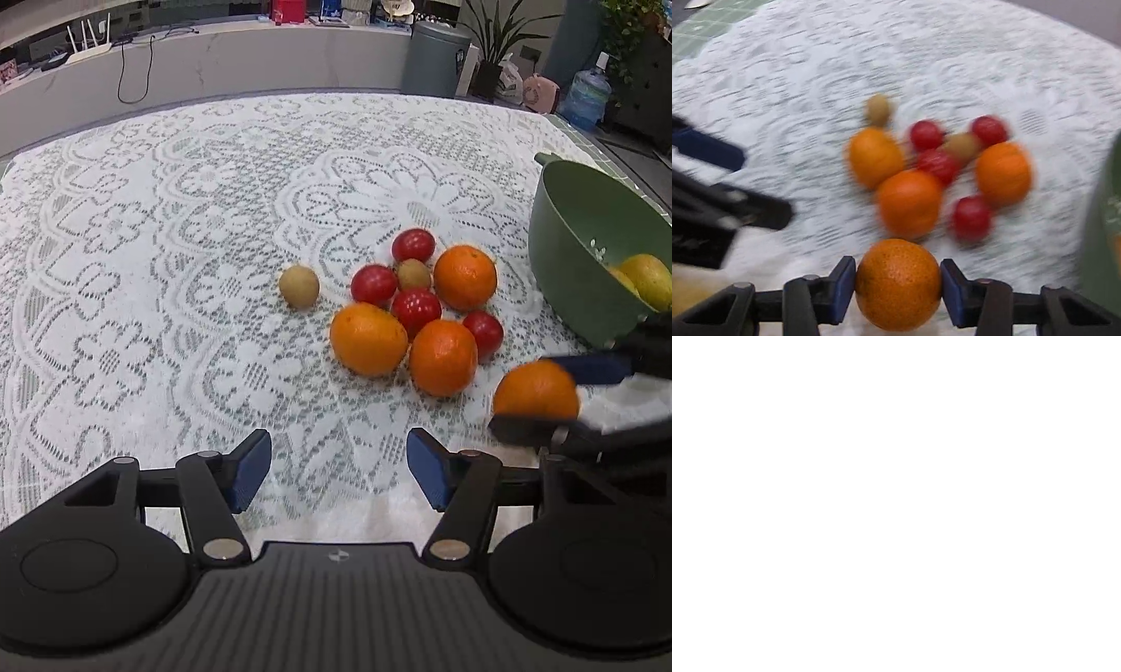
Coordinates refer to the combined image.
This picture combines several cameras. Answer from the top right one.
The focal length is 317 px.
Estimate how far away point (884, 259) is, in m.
0.135
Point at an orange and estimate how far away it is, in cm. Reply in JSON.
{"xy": [898, 283], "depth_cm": 12.7}
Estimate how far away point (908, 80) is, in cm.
30.9
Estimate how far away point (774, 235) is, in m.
0.213
